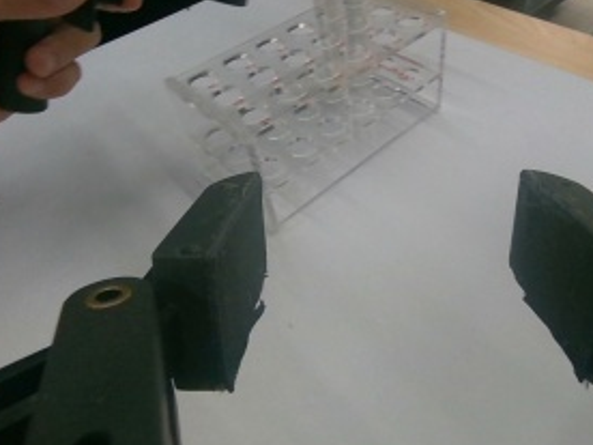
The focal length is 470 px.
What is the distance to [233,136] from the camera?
236 millimetres

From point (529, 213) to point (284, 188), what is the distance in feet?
0.69

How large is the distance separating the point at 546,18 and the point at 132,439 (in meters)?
2.03

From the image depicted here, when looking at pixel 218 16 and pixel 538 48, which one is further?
pixel 218 16

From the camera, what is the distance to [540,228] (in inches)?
3.53

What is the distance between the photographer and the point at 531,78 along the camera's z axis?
1.093 feet

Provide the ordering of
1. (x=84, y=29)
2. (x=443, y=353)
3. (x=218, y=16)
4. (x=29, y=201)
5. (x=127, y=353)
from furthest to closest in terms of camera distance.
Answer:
(x=218, y=16) → (x=29, y=201) → (x=84, y=29) → (x=443, y=353) → (x=127, y=353)

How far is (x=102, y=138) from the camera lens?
36.6 cm

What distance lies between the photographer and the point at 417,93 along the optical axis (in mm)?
336

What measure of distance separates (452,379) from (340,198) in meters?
0.13

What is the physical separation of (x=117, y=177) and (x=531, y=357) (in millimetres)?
280

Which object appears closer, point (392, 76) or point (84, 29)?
point (84, 29)

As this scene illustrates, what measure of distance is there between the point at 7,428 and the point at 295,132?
201 millimetres

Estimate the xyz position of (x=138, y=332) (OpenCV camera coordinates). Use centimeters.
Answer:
(-2.1, 1.5, 6.8)

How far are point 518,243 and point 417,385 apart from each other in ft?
0.41

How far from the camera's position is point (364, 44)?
0.884 ft

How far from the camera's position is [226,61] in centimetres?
28.0

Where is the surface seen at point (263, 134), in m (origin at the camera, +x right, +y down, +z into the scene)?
(-0.016, -0.044, 0.233)

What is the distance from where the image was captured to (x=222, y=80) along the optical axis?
265mm

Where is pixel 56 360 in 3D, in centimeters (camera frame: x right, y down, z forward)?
(-3.0, 1.7, 6.4)

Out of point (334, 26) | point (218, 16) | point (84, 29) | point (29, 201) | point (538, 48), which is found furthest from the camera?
point (218, 16)

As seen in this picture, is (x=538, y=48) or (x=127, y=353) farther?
(x=538, y=48)

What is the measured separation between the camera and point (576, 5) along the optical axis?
171.9 centimetres
